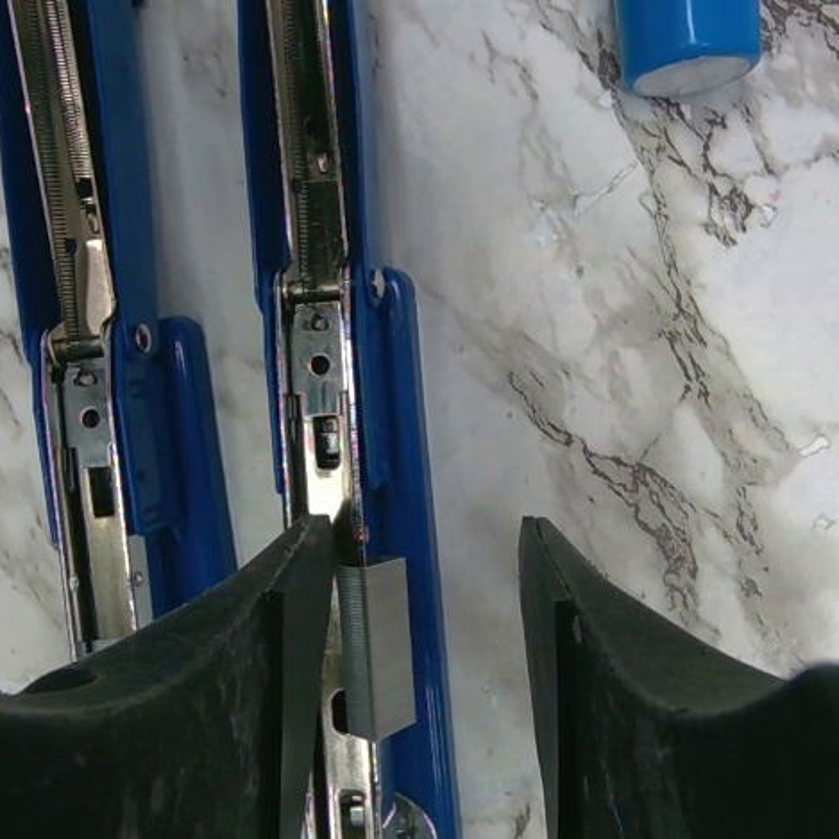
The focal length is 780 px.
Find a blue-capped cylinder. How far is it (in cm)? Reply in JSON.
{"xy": [687, 40], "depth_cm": 14.5}
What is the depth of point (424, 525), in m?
0.18
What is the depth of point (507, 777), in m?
0.18
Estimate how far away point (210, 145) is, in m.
0.18
